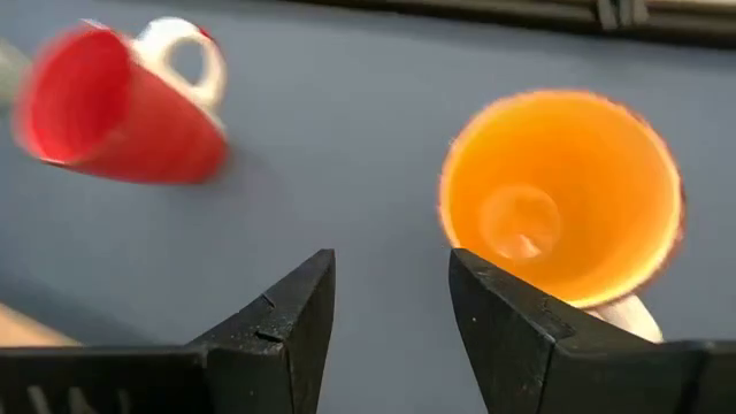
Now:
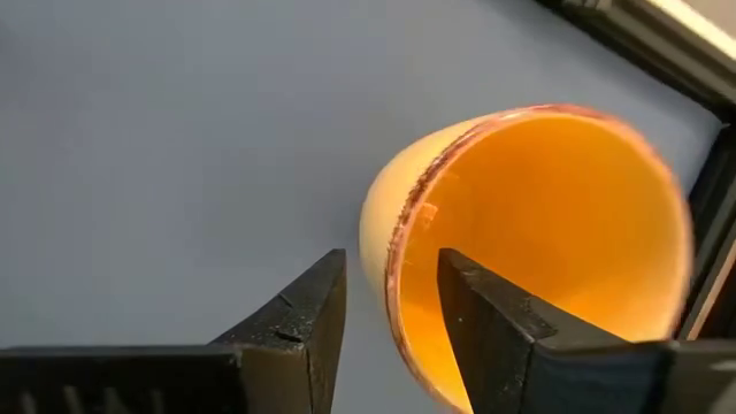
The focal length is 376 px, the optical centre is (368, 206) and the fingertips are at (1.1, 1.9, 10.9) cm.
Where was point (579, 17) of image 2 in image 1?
[627, 34]
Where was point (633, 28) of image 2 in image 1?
[693, 24]
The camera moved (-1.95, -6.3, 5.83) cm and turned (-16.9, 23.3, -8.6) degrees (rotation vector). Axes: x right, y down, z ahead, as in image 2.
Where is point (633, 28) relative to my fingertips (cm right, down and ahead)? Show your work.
In image 1: (693, 24)
Lens distortion: small
Corrected for the turn = (693, 24) rotated by (16.9, -23.3, 8.6) degrees = (543, -30)
Disparity in x = 543 - 633 = -90 px
Pixels from centre = 543 - 368 = 175 px
Depth = (focal length * move right - pixels from centre * move ahead) / disparity = (376 * (-1.95) - 175 * 5.83) / (-90) = (-733.2 - 1020.25) / (-90) = -1753.45 / (-90) = 19.5 cm
Right of the camera ≈ 14.0 cm
Down from the camera ≈ -9.3 cm
Offset = (right, down, depth) - fingertips = (14.0, -9.3, 19.5) - (1.1, 1.9, 10.9) = (12.9, -11.2, 8.6) cm
Would closing now pinch that exact spot? no
